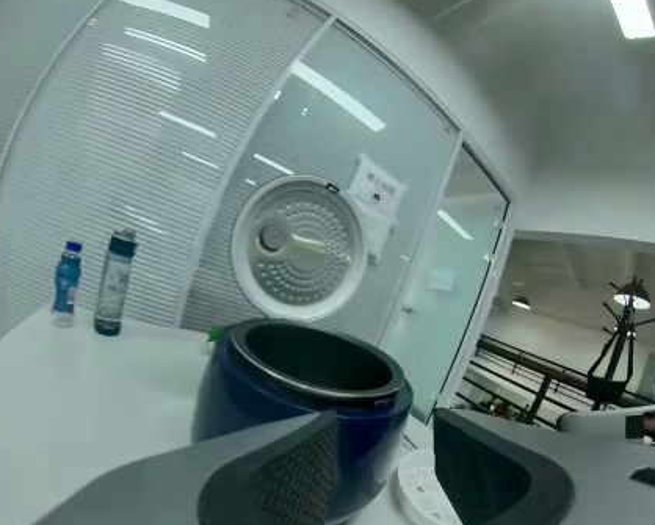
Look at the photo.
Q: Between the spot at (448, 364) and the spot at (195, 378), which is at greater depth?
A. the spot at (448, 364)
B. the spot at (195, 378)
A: A. the spot at (448, 364)
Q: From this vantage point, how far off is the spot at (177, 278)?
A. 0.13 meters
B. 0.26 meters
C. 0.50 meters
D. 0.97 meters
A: D. 0.97 meters
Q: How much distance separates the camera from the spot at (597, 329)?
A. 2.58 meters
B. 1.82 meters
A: A. 2.58 meters
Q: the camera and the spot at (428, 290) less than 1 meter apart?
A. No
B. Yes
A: A. No
